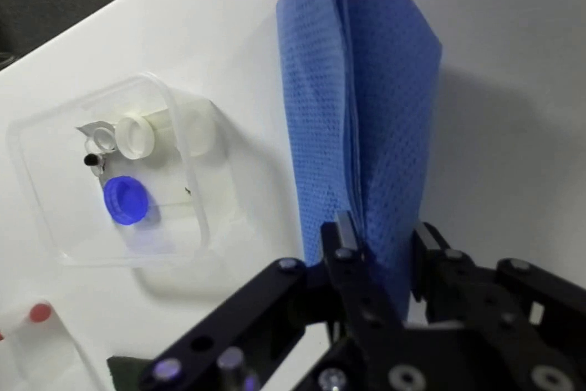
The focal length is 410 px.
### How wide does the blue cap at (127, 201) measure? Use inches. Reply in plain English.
1.2 inches, roughly.

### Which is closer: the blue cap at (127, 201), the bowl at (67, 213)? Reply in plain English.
The blue cap, it seems.

